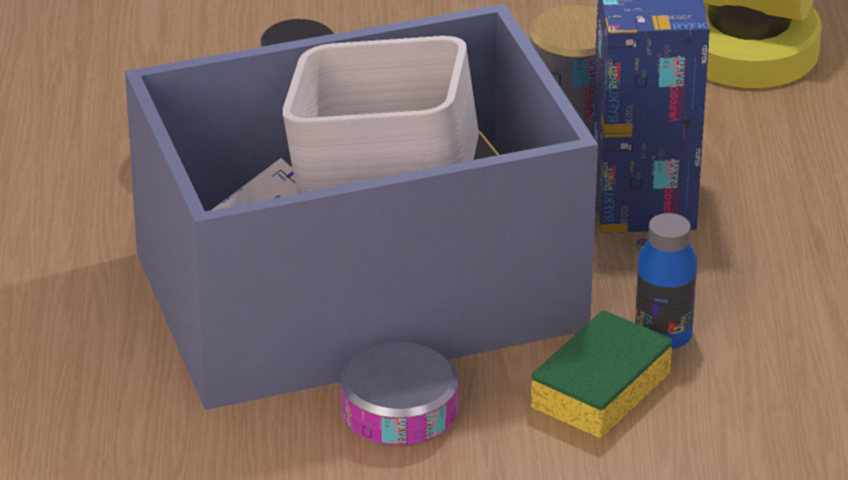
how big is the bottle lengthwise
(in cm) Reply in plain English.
9 cm or so.
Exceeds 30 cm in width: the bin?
No.
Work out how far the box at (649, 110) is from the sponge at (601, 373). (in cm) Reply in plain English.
Looks like 24 cm.
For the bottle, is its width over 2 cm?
Yes.
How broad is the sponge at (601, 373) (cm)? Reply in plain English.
About 7 cm, judging by the image.
